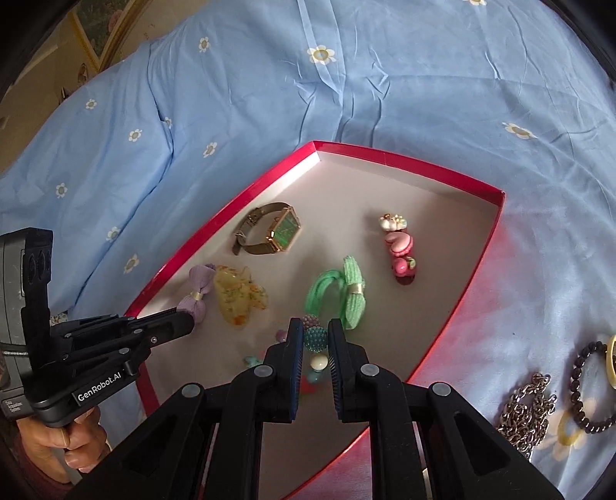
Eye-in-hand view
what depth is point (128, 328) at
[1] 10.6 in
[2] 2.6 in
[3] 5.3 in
3

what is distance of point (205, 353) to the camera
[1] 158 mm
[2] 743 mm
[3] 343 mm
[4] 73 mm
1

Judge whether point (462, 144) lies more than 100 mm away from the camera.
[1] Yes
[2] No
1

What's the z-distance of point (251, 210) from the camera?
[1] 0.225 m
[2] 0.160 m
1

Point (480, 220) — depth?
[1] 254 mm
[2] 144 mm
2

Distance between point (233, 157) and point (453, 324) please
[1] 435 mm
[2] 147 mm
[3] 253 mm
1

